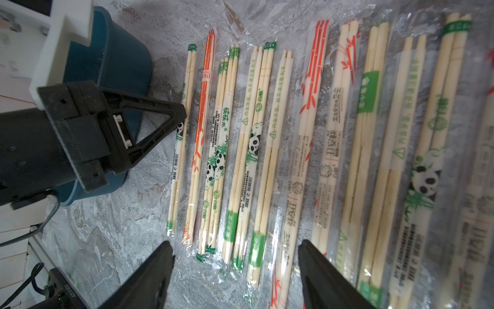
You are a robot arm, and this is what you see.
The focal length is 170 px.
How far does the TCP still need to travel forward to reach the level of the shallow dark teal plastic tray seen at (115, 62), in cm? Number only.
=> 16.2
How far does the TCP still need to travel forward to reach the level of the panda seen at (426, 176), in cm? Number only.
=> 2.6
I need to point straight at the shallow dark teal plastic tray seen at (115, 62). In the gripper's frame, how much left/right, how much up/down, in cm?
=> left by 14.5 and up by 8.5
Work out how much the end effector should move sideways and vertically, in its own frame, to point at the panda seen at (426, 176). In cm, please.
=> right by 11.4 and up by 2.9
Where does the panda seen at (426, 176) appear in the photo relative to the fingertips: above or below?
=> above
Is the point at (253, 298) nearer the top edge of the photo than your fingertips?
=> no
